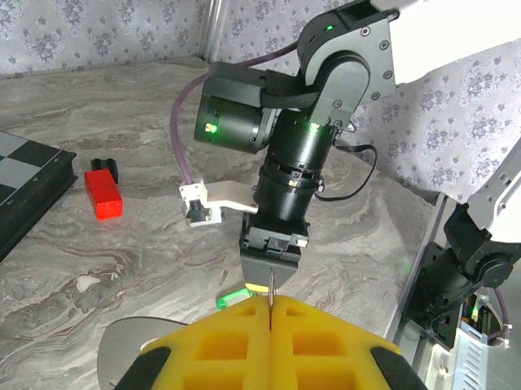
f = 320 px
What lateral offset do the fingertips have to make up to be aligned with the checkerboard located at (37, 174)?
0.265 meters to the left
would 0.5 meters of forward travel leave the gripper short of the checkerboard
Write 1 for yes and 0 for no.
0
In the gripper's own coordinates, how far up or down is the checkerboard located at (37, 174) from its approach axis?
0.062 meters down
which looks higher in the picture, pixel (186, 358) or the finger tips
the finger tips
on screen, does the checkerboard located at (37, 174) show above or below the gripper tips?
above
